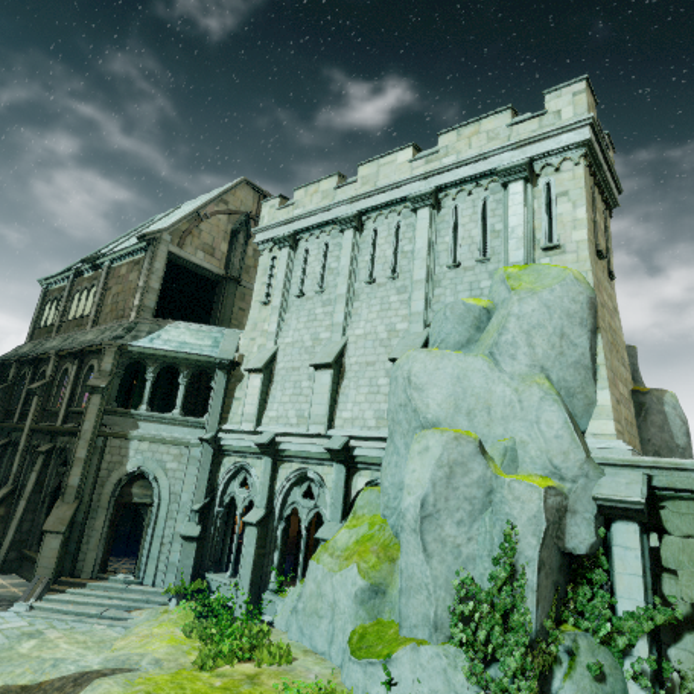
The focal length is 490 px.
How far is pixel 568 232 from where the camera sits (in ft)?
44.5

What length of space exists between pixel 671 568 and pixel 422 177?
1280cm

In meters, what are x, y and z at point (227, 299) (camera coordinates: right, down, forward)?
(-6.22, -2.56, 24.92)

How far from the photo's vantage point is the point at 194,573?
18002 millimetres

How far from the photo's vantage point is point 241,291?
26.0 metres

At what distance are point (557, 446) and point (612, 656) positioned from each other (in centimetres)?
387

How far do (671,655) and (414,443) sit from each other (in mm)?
5910

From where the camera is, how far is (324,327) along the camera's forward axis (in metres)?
18.0

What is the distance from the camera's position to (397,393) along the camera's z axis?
13.3 meters

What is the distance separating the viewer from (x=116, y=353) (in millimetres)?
19624

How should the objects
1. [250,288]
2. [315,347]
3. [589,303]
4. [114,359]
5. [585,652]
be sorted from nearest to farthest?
[585,652], [589,303], [315,347], [114,359], [250,288]

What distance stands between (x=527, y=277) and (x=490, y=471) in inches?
216

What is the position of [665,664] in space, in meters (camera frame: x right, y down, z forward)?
(5.68, 5.63, 9.36)

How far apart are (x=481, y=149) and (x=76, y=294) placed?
23009 millimetres

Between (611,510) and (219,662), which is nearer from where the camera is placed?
(611,510)

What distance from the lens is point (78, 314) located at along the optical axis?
26.2 metres

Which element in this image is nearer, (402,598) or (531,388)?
(402,598)

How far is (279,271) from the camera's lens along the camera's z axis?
2026 centimetres

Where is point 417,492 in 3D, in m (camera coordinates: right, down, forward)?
(1.47, 3.00, 10.49)

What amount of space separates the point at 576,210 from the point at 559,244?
1071 millimetres

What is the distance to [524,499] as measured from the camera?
998 centimetres

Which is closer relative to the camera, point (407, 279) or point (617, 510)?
point (617, 510)

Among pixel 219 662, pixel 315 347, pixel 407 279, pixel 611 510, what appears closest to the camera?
pixel 611 510
